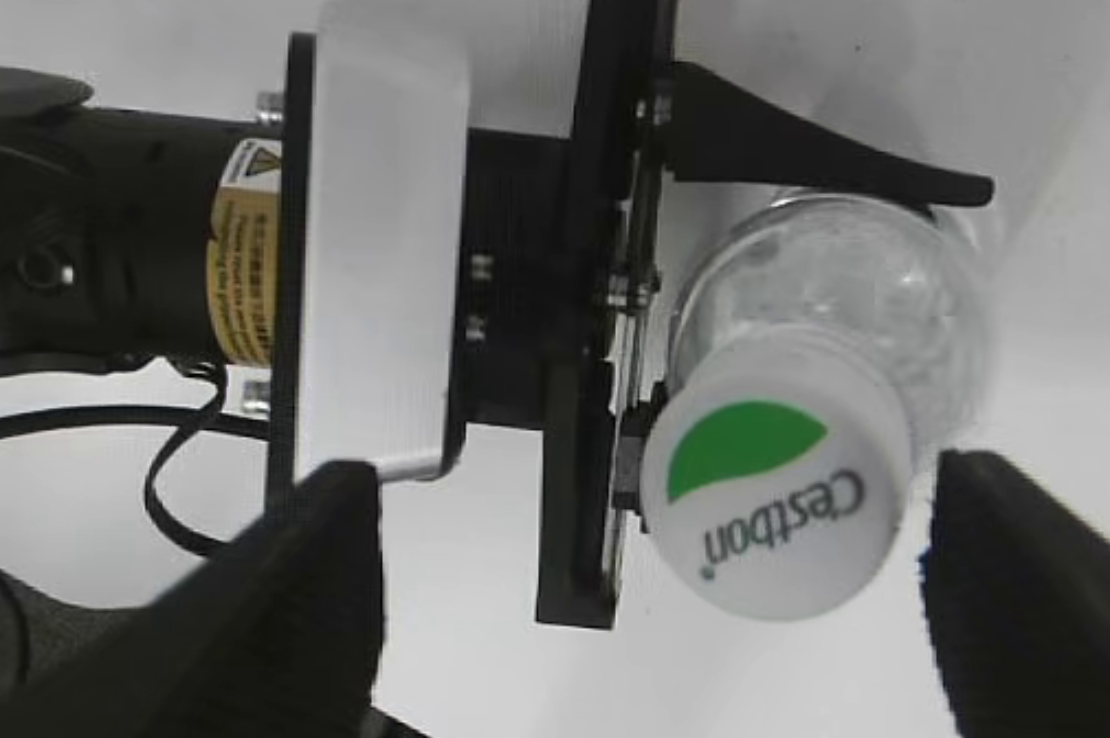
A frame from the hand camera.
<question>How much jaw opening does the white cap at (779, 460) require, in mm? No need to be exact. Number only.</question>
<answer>32</answer>
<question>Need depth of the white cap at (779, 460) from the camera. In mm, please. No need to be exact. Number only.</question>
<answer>117</answer>
